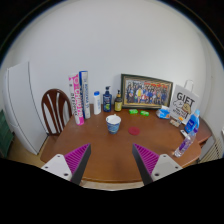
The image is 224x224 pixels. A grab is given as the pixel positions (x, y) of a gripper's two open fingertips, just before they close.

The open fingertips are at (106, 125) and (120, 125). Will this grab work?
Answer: Yes

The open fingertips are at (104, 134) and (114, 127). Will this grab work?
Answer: No

